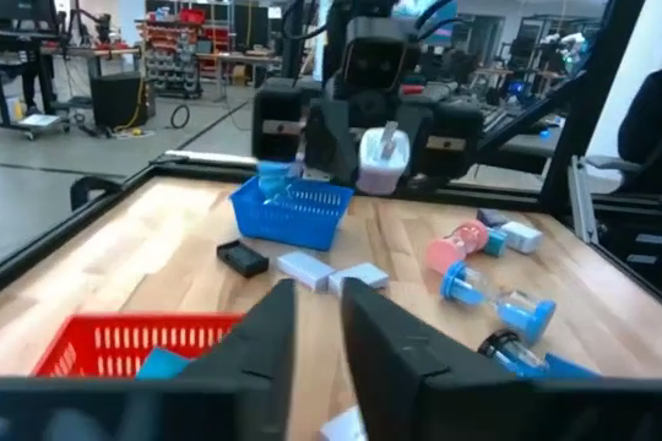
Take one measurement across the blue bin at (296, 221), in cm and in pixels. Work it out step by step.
True size ≈ 14.4 cm
Edge pixels: (230, 199), (339, 219)
Size in the image = √((339 − 230)² + (219 − 199)²) = 111 px
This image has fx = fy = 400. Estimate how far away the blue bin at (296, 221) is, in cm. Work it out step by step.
Depth = focal length × true size ÷ size in the image = 400 × 14.4 ÷ 111 = 51.9 cm
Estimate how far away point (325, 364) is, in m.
0.342
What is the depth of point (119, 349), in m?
0.300
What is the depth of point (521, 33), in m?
4.353
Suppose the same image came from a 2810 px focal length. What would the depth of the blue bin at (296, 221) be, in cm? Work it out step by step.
Depth = focal length × true size ÷ size in the image = 2810 × 14.4 ÷ 111 = 364.5 cm
